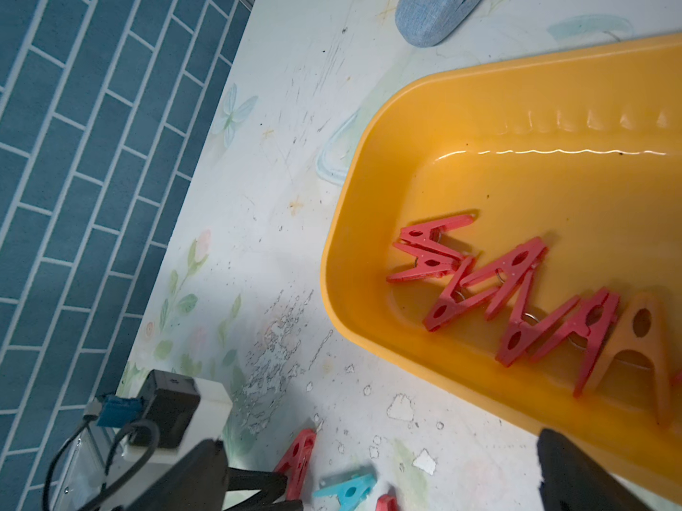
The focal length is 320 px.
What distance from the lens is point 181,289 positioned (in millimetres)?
499

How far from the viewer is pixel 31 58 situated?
0.469 m

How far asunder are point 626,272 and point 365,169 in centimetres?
16.9

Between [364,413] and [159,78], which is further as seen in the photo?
[159,78]

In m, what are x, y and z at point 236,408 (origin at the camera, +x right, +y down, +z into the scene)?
(-0.108, 0.151, 0.351)

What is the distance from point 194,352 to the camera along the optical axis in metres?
0.433

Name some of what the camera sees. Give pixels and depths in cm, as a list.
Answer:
- orange clothespin [658, 364]: 14.3 cm
- storage box [606, 115]: 16.9 cm
- clothespins [506, 290]: 19.5 cm

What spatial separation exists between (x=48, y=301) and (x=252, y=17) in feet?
1.747

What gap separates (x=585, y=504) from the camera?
0.062 metres

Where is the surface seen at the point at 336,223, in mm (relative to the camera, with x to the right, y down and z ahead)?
(-2, -21, 230)

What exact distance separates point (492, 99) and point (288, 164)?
0.258m

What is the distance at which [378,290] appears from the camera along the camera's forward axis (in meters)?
0.258

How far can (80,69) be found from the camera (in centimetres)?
50.3

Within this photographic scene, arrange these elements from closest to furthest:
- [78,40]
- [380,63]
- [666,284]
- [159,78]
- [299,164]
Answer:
[666,284], [380,63], [299,164], [78,40], [159,78]

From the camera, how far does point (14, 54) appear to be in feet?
1.502

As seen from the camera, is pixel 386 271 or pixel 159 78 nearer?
pixel 386 271

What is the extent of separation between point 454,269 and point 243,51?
1.767ft

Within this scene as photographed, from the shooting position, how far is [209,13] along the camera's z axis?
0.597 meters
